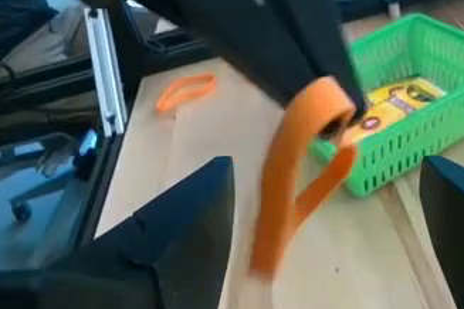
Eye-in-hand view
Q1. how far do the fingers have to go forward to get to the green basket near column 417, row 48
A rough figure will do.
A1. 0.29 m

Q2. The green basket near column 417, row 48 is to the right of the end effector, true? Answer yes or no.
A2. yes

